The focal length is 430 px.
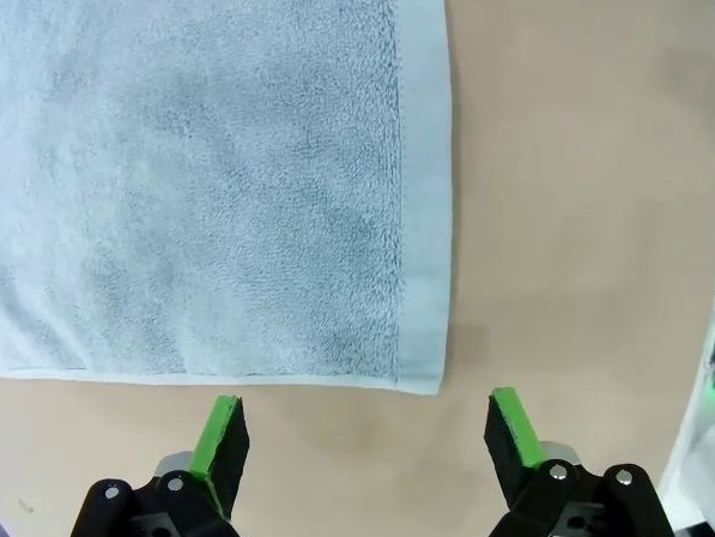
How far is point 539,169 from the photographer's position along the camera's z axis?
0.493 ft

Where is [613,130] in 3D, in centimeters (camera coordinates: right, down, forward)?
(9.8, -5.4, 14.1)

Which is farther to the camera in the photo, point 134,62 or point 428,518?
point 428,518

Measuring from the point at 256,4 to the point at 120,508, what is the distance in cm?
17.0

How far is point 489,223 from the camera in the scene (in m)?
0.158

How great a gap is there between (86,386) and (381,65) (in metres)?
0.221

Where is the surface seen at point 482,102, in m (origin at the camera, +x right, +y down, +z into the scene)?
(0.045, -0.060, 0.146)

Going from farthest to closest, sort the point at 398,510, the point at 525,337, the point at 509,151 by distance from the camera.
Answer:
the point at 398,510, the point at 525,337, the point at 509,151

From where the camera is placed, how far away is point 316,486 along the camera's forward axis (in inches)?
8.11

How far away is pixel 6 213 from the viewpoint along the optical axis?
17.8 cm

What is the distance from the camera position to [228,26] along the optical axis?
14.5 centimetres

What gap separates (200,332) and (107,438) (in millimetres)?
112

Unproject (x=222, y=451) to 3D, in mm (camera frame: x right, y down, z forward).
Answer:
(-40, 53, 115)

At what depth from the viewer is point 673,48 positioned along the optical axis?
0.127 m

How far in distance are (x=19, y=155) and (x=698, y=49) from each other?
31.9 centimetres

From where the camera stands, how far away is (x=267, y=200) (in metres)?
0.164

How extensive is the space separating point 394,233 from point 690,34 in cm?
15.6

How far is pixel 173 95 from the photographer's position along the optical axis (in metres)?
0.155

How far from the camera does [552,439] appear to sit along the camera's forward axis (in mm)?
184

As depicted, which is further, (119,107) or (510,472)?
(119,107)

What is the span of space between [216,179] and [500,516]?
0.220 metres

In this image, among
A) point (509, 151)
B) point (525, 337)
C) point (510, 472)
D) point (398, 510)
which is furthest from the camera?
point (398, 510)

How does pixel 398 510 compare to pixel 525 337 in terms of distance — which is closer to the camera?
pixel 525 337
